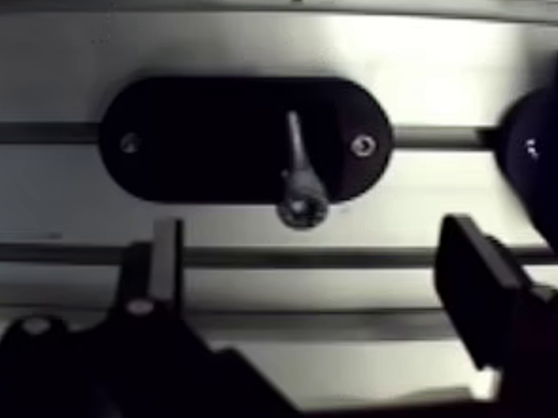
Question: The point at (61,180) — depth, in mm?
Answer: That's 263mm.

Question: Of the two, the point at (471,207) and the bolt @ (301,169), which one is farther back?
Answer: It would be the point at (471,207).

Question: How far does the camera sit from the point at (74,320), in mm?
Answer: Somewhere near 286mm.

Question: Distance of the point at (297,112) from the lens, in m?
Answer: About 0.248m.

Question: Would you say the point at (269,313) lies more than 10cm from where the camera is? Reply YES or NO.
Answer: YES

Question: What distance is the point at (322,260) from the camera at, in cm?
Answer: Roughly 28.8cm.

